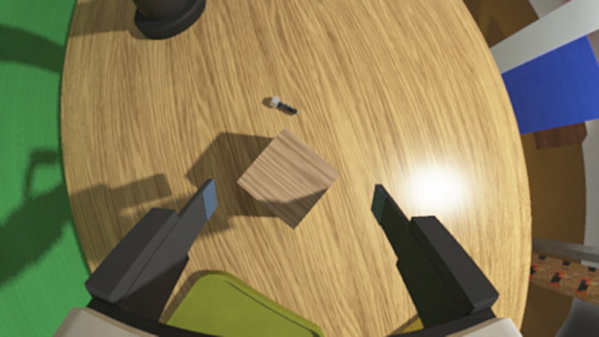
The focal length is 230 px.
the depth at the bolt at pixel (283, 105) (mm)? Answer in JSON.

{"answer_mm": 206}

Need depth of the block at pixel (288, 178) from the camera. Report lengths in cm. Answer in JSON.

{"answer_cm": 15.8}

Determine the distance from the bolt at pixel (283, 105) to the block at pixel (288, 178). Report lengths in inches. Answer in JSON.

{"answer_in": 3.2}

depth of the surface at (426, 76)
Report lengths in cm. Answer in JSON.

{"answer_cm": 23.4}

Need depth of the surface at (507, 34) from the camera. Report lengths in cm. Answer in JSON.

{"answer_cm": 134.9}

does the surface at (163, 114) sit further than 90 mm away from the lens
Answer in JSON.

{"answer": true}

